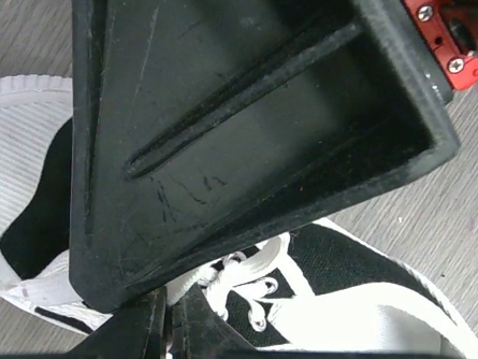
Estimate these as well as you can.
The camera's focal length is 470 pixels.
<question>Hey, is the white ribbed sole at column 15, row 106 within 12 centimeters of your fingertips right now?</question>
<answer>yes</answer>
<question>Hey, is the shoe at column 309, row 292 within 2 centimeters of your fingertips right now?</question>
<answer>no</answer>
